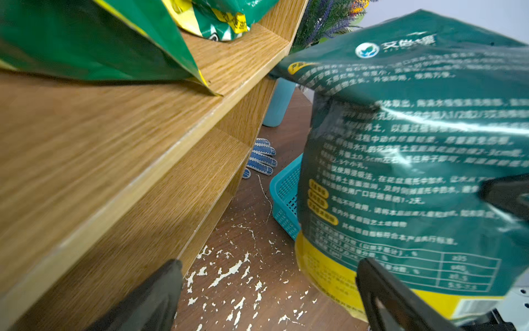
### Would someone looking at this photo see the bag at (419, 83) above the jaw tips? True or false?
True.

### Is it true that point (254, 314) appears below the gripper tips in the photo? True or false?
True.

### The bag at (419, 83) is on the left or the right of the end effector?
Easy: right.

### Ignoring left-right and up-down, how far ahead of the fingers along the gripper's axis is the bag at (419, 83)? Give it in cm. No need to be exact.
Roughly 7 cm ahead of the tips.

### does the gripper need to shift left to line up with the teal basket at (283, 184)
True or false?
false

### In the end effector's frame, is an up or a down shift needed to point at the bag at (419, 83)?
For pointing at the bag at (419, 83), the required vertical shift in the tool frame is up.

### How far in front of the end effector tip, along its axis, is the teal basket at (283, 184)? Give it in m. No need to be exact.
0.28 m forward.

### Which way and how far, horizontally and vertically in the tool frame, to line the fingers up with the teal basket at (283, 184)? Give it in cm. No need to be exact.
Move the gripper 4 cm right and 13 cm down.

